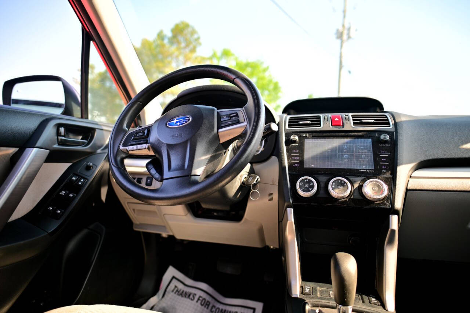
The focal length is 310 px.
**I'd like to know how much farther the beige dashboard panel located at (209,228) is than the leather steering wheel rim located at (187,183) from where the camera is. Answer in a sentence.**
The depth of the beige dashboard panel located at (209,228) exceeds that of the leather steering wheel rim located at (187,183) by 15.9 in.

**is the radio head unit located at (342,153) more distant from the lens than the steering wheel located at (187,139)**
yes

**Which is nearest the camera out of the spot at pixel (106,32) and the spot at pixel (28,175)? Answer in a sentence.**
Between the spot at pixel (106,32) and the spot at pixel (28,175), the one closer to the camera is the spot at pixel (28,175).

**What is the depth value of the spot at pixel (194,123)? Answer in a sentence.**
From where the picture was taken, the spot at pixel (194,123) is about 26.1 in away.

**Q: distance between the beige dashboard panel located at (209,228) and the radio head unit located at (342,153)? Answer in a sentence.**
Between the beige dashboard panel located at (209,228) and the radio head unit located at (342,153), the distance is 18.5 in.

